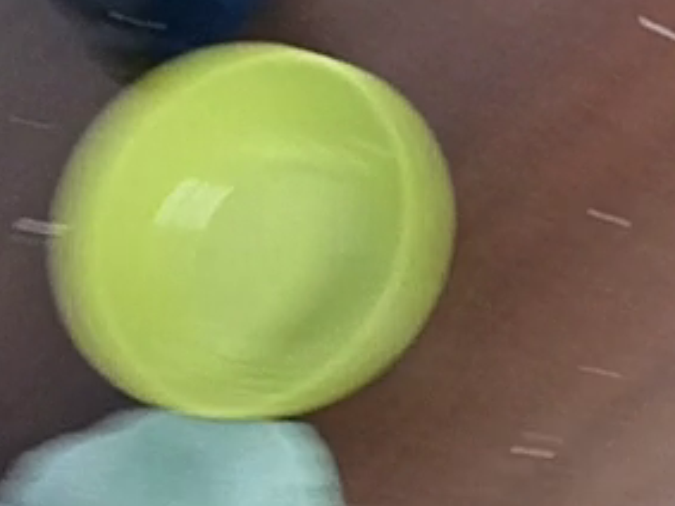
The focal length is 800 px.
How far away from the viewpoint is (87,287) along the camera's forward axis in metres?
0.24

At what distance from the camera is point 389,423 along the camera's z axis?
0.26 meters

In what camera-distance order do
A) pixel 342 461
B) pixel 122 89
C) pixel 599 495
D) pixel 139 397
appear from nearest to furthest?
pixel 599 495 → pixel 342 461 → pixel 139 397 → pixel 122 89

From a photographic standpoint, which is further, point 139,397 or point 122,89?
point 122,89

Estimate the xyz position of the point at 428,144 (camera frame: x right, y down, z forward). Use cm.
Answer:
(3.2, -3.9, 28.7)

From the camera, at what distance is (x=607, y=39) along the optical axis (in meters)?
0.28

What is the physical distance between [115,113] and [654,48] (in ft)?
0.71

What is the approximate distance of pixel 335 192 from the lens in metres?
0.28

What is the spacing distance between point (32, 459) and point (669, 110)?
27.1 cm

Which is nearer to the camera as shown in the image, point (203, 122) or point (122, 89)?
point (203, 122)

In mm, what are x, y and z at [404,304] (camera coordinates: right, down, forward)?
(20, 15, 237)

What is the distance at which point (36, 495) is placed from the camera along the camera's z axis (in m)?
0.25

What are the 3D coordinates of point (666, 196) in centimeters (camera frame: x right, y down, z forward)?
(11.4, -2.0, 26.2)

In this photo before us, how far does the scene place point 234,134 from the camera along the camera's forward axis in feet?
0.89

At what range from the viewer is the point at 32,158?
12.85 inches

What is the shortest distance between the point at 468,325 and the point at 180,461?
0.11m

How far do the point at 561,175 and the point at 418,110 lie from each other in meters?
0.06

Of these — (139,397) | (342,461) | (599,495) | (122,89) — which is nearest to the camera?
(599,495)

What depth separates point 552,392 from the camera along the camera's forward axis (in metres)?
0.25

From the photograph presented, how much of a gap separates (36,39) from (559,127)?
9.24 inches

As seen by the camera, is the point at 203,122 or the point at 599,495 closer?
the point at 599,495

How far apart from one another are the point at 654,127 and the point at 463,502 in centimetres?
14.8

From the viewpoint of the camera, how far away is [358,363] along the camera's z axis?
23.1 centimetres
